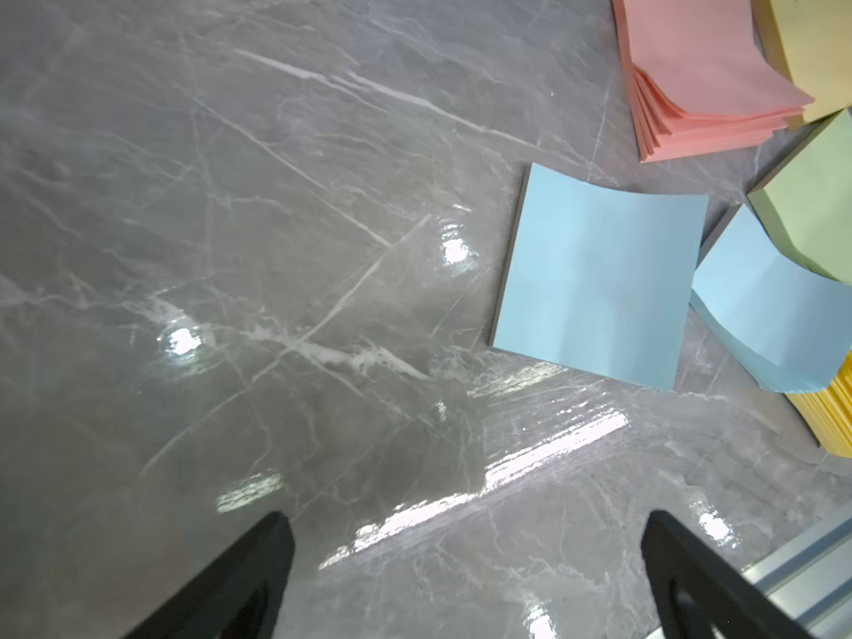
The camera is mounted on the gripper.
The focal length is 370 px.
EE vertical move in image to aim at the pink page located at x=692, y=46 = up
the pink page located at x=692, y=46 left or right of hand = right
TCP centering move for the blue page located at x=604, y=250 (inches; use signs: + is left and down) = -2.4, -1.6
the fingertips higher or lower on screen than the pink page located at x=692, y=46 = lower
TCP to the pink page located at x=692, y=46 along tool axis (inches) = 6.1
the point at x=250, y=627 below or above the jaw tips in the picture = below
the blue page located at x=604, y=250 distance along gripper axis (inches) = 3.9
